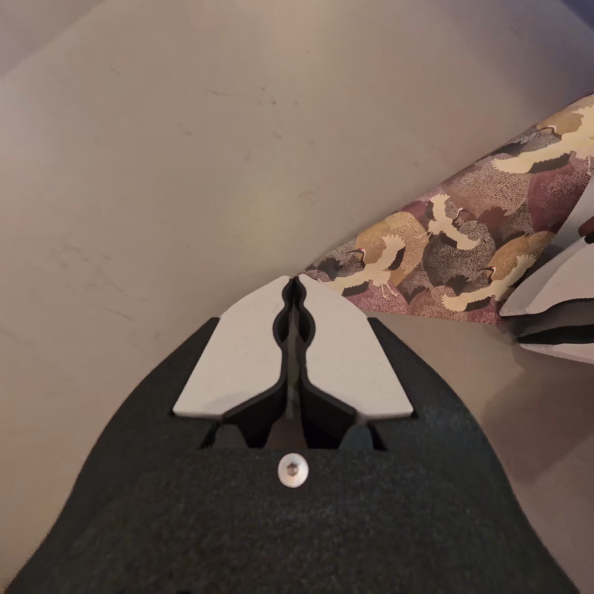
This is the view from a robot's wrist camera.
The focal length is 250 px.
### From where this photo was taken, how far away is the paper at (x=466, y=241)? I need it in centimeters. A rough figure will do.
About 14 centimeters

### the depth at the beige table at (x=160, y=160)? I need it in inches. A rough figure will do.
About 6 inches

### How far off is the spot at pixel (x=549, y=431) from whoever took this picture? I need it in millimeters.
About 154 millimeters

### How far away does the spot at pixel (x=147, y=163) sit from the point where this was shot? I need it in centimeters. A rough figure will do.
About 14 centimeters

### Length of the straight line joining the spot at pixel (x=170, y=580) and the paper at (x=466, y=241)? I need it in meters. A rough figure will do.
About 0.17 meters

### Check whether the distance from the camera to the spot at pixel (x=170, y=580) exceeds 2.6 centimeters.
Yes

